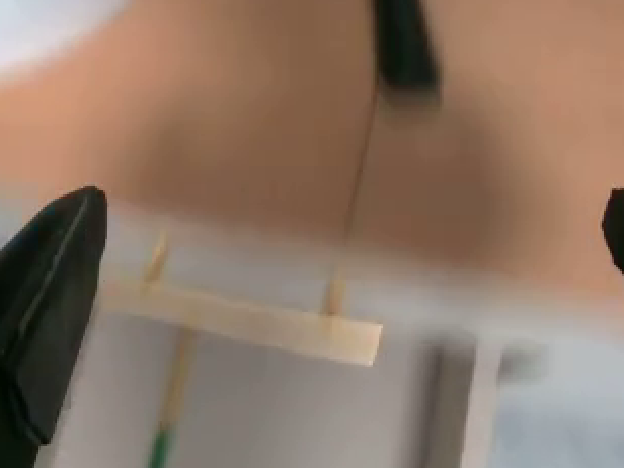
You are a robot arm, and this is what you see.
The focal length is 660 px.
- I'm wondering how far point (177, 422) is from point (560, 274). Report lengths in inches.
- 17.7 in
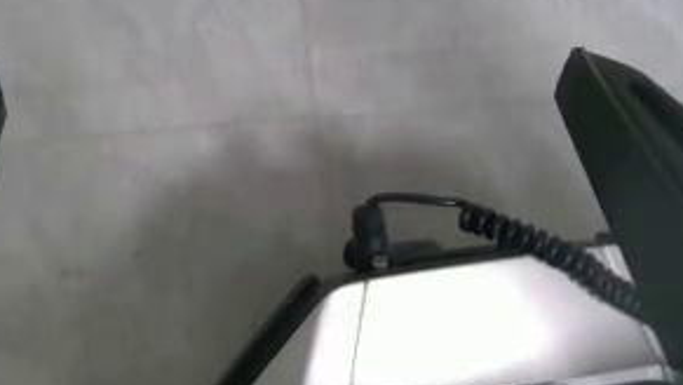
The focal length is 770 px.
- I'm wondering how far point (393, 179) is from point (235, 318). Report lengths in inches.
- 8.0 in
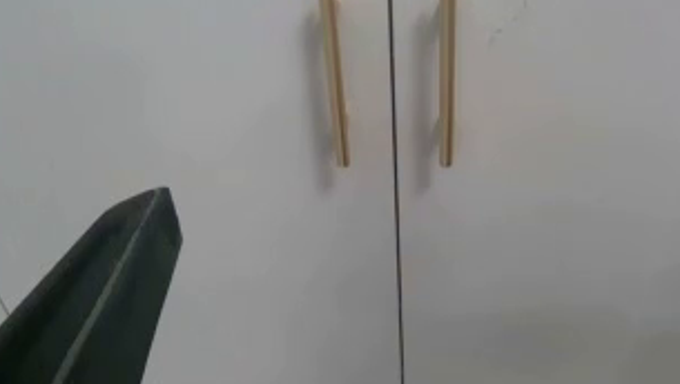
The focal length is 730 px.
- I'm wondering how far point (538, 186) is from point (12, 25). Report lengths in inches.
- 15.9 in
